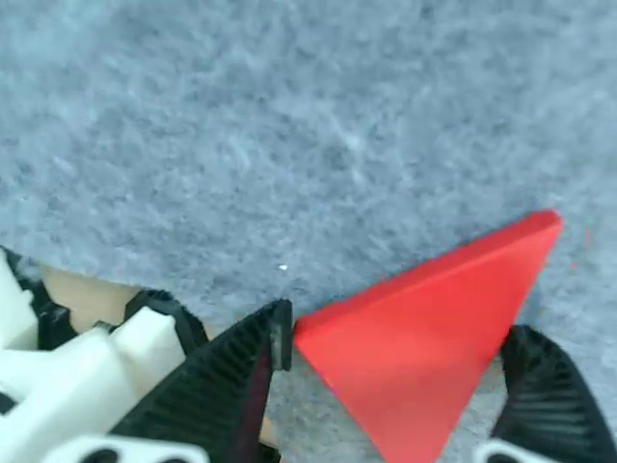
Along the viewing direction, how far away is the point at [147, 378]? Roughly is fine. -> Roughly 12 centimeters.
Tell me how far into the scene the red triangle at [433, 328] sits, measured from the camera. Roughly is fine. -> 10 centimeters from the camera.
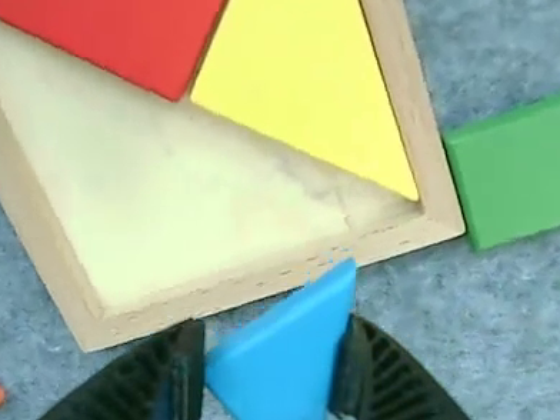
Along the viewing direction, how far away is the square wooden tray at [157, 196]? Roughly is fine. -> Roughly 19 centimeters.
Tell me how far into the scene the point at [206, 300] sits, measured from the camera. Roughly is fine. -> 20 centimeters from the camera.
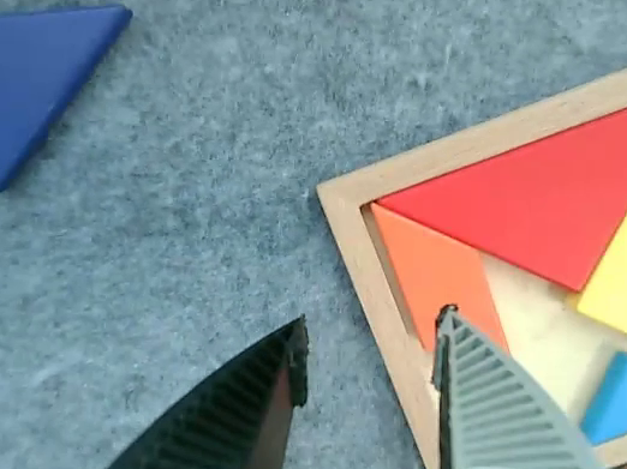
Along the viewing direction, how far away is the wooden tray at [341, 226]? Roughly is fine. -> Roughly 16 centimeters.
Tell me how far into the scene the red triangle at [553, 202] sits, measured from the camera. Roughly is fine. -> 16 centimeters from the camera.
